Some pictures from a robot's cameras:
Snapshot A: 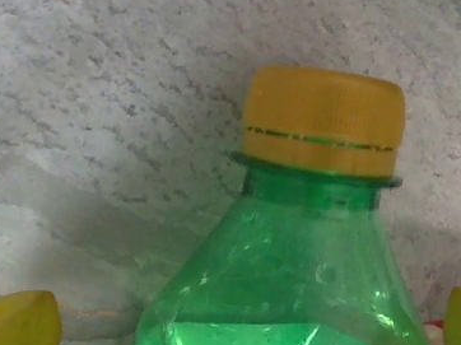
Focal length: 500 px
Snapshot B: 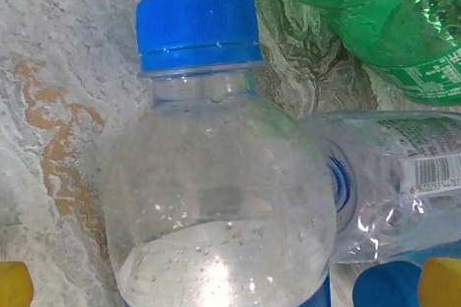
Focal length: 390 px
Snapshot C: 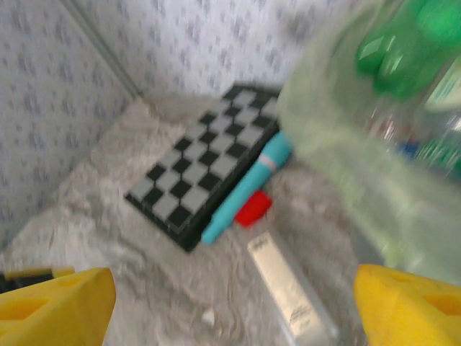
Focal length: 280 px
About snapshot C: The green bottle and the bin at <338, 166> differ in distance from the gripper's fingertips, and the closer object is the bin.
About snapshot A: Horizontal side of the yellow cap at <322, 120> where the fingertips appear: left
